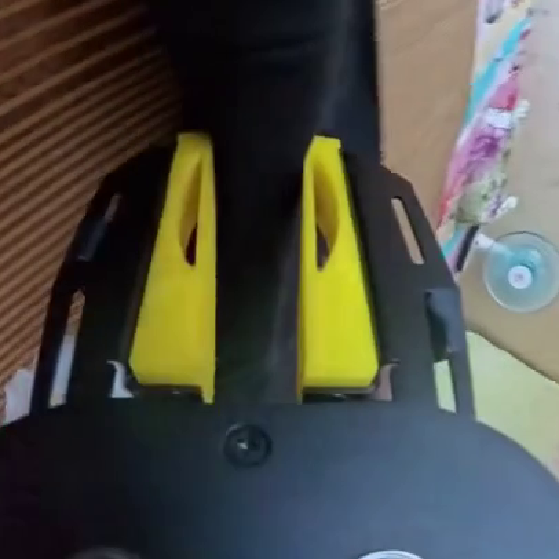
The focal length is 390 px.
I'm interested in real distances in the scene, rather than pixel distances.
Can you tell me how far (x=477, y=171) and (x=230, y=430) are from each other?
1.091m

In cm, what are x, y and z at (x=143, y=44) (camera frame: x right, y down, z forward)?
(-6.4, -10.5, 14.9)

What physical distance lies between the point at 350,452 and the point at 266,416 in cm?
1.4

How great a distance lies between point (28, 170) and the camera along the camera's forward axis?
0.481ft

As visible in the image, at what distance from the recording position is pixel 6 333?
7.10 inches

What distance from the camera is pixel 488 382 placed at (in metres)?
2.168

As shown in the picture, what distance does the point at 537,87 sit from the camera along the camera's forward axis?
1.013m

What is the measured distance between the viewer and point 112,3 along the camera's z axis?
12.5cm

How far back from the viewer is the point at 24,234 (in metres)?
0.162

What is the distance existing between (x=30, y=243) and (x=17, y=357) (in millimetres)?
72

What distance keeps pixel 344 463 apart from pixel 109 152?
17.1 cm

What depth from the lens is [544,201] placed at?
4.368 ft

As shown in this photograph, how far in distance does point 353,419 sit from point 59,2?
16.6 cm

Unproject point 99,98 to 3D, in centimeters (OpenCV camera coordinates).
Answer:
(-8.3, -7.7, 15.1)

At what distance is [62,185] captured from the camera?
16.3 cm

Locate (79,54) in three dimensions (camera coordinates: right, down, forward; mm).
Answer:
(-86, -89, 131)

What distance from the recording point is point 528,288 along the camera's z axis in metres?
1.362

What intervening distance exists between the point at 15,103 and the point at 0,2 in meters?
0.042
